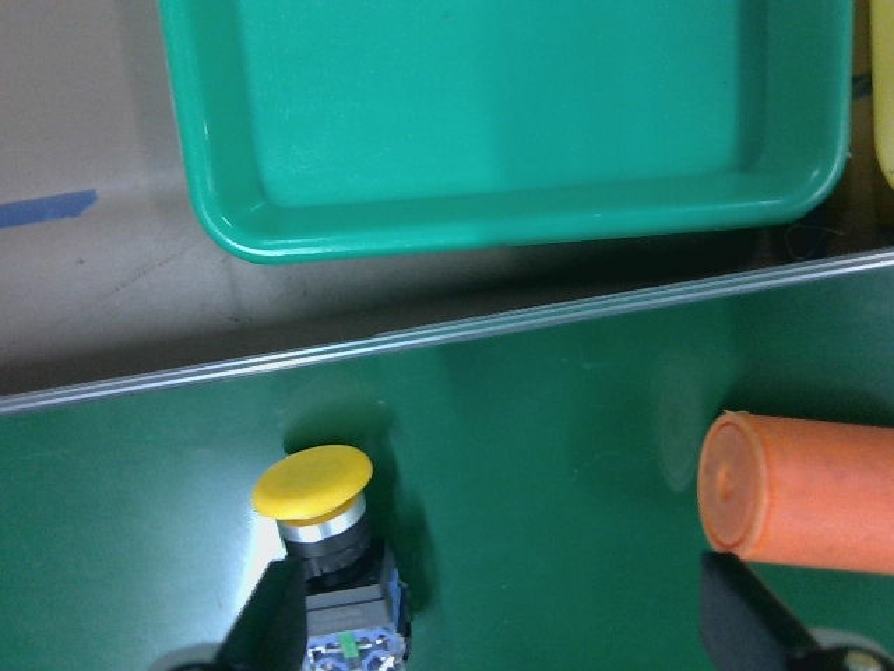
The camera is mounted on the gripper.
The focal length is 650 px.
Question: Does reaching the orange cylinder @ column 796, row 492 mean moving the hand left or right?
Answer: right

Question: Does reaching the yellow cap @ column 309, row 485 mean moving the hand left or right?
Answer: left

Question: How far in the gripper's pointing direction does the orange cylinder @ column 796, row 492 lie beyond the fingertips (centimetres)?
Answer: ~3.4 centimetres

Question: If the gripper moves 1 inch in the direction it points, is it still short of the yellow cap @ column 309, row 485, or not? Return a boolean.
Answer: true

